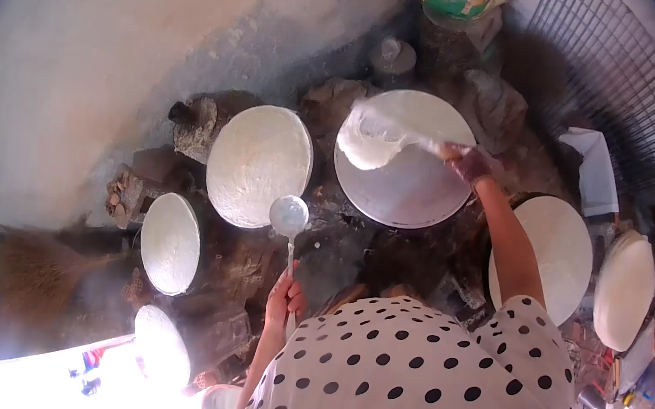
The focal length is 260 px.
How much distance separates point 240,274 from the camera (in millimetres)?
1086

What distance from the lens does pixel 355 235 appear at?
4.764 feet

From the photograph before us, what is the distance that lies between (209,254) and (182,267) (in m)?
0.107

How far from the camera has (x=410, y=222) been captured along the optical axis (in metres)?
0.616

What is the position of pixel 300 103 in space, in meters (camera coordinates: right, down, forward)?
(-0.157, -0.606, 1.468)

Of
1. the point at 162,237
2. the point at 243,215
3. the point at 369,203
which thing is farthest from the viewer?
the point at 162,237

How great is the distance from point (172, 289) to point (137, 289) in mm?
779

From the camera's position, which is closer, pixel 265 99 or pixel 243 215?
pixel 243 215

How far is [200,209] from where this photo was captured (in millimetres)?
845

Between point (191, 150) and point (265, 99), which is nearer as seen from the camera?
point (191, 150)

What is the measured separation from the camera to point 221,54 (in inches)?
35.27

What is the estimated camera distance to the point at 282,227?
598 millimetres

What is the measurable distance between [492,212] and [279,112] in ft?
2.052

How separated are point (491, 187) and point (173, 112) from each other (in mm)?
1097

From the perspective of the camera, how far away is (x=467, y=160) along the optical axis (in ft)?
1.619

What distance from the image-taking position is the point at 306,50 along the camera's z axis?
3.734 ft

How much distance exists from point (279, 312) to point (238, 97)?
1096mm

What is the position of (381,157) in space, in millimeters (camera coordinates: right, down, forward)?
(135, -120, 639)

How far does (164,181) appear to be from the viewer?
49.78 inches

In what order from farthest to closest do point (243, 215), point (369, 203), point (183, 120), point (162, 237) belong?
point (183, 120)
point (162, 237)
point (243, 215)
point (369, 203)

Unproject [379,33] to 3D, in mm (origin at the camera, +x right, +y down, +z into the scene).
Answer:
(279, -915, 1151)

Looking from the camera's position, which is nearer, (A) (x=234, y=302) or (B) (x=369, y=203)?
(B) (x=369, y=203)

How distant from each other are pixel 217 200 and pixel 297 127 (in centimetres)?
33.4
